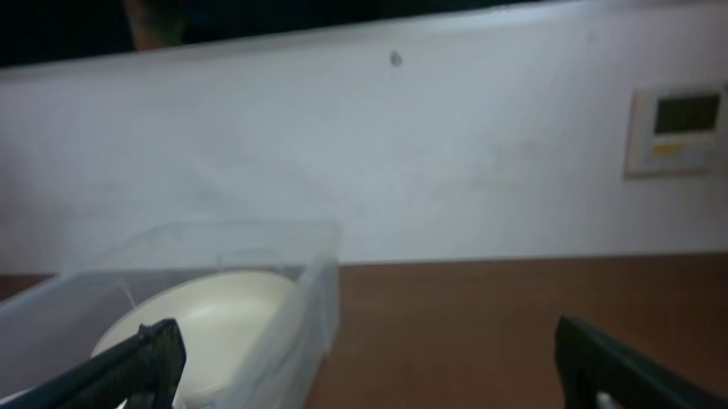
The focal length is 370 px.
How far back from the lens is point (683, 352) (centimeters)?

38.1

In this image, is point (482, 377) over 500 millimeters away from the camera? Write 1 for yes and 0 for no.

0

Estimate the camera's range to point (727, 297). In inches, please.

18.3

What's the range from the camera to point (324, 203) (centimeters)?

62.9

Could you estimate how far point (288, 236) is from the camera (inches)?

18.9

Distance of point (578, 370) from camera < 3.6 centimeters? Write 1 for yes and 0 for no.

0

